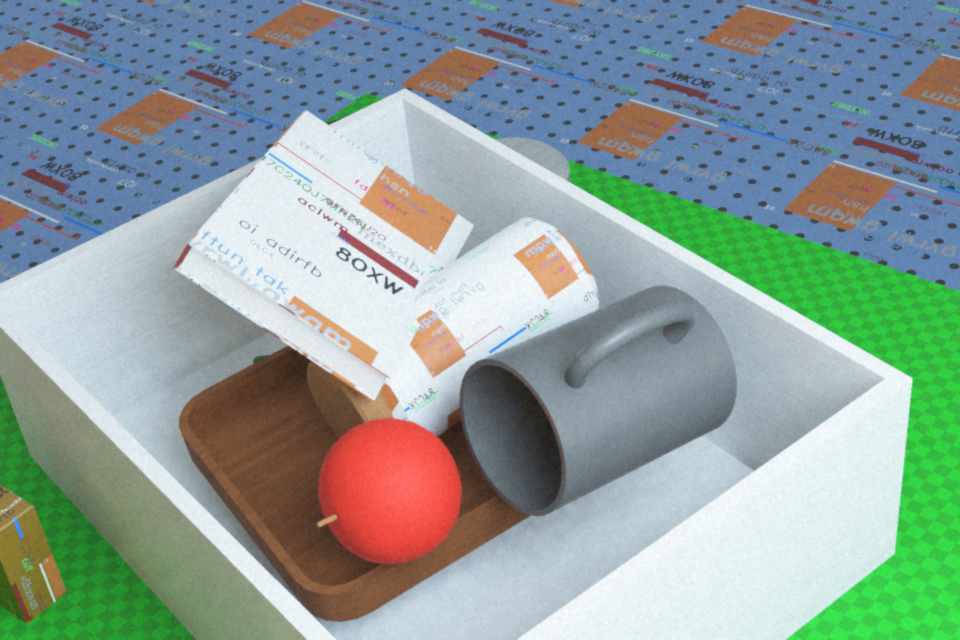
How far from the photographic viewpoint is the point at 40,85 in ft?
9.494

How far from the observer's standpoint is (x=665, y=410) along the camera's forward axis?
74.7cm

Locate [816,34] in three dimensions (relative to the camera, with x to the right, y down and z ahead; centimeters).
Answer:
(59.3, -50.3, 277.3)

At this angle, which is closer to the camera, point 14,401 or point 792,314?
point 792,314

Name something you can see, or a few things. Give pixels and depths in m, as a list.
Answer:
- book (327, 252): 0.816 m

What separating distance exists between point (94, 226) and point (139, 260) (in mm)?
1651

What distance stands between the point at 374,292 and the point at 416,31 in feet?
7.126

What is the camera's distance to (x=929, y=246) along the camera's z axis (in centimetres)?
226.4

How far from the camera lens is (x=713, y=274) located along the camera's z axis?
0.818m

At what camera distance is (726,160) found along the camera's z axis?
8.161 ft

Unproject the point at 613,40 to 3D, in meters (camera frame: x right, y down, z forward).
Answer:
(0.240, -0.502, 2.824)

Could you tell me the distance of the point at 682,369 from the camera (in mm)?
752

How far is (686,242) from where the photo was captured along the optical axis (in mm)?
1045

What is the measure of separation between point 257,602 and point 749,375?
0.966 ft

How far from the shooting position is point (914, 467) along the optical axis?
86.3 centimetres

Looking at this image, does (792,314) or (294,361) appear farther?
(294,361)

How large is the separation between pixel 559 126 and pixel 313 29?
24.07 inches

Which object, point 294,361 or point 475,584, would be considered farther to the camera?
point 294,361
